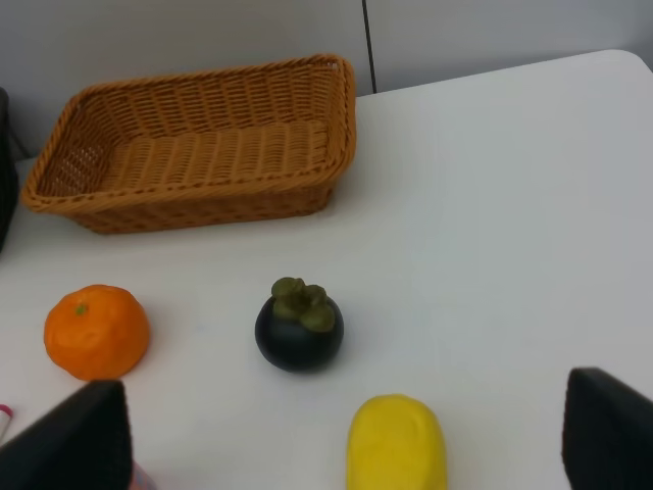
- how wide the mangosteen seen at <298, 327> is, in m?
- Somewhere near 0.06 m.
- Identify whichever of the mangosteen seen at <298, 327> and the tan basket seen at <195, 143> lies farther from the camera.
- The tan basket is the more distant one.
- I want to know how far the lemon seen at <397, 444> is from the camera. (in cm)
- Around 33 cm.
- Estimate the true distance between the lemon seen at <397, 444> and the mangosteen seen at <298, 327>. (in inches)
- It's about 4 in.
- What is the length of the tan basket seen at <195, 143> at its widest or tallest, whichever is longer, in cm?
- Best guess, 29 cm.
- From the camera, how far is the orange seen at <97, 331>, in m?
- Estimated at 0.44 m.
